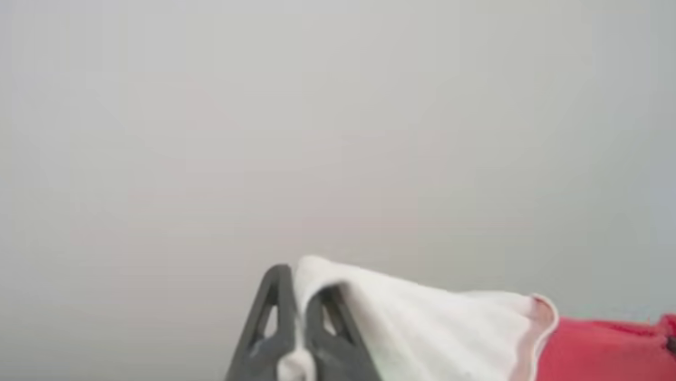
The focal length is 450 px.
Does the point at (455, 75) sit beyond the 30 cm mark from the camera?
Yes

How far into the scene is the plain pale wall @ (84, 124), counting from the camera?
30.0 cm

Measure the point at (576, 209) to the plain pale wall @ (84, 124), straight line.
53.7 cm

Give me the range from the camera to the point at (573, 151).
51.4 cm

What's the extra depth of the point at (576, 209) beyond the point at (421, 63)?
17.4 cm

